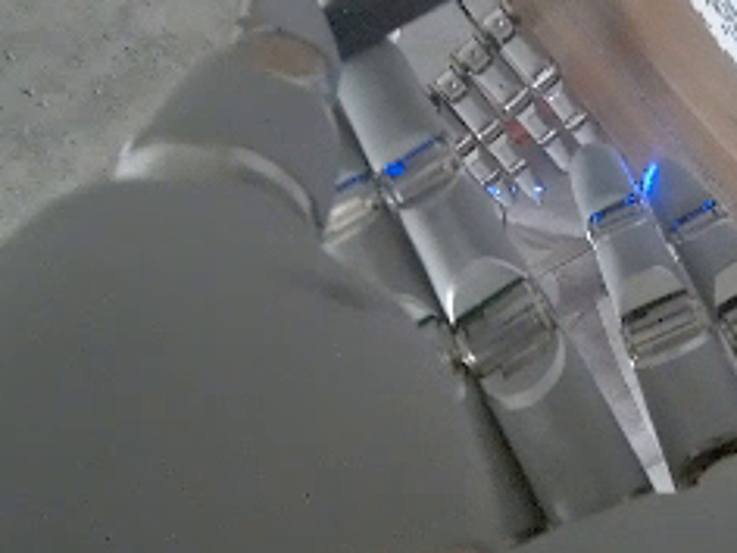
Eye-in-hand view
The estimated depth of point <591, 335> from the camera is 74 cm.
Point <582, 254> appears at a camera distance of 79 cm.
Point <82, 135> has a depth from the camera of 97 cm.
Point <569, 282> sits 78 cm from the camera.
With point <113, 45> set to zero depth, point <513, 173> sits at -44 cm.
